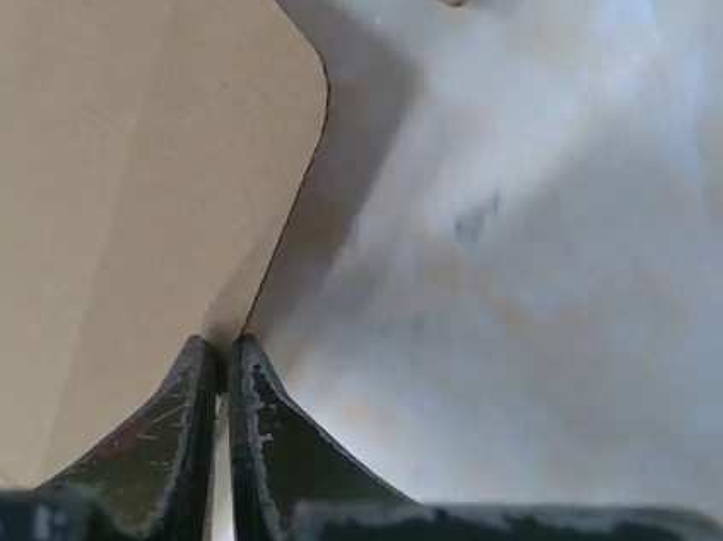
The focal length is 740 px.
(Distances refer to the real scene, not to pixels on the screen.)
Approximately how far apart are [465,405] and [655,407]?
32mm

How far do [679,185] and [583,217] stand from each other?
0.048ft

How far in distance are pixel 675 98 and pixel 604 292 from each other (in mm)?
32

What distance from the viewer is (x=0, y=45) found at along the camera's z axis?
0.180 m

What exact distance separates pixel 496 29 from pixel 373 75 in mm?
23

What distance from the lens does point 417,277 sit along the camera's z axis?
14.3 centimetres

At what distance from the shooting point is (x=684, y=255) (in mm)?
122

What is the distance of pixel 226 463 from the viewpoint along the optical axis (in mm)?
84

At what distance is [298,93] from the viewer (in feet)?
0.473

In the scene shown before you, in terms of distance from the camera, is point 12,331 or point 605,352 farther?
point 12,331

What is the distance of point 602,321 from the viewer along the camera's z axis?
0.130m

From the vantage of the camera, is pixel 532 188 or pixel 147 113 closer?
pixel 532 188

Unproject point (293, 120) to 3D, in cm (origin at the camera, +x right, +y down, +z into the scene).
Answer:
(-1.4, -3.0, 14.6)

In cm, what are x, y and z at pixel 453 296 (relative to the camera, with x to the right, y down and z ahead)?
(1.6, 0.5, 14.0)

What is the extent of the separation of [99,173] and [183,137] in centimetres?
2.8

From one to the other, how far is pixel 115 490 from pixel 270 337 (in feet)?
0.295

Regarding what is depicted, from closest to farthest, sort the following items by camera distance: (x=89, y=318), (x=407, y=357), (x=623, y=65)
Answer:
(x=623, y=65)
(x=407, y=357)
(x=89, y=318)

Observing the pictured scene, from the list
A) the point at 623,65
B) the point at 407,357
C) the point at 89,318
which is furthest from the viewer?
the point at 89,318

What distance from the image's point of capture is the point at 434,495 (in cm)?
15.2

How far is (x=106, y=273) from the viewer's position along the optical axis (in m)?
0.179

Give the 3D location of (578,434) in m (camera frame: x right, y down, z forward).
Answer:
(0.037, 0.028, 0.136)

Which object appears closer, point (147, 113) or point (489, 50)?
point (489, 50)

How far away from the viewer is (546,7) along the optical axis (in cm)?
12.2
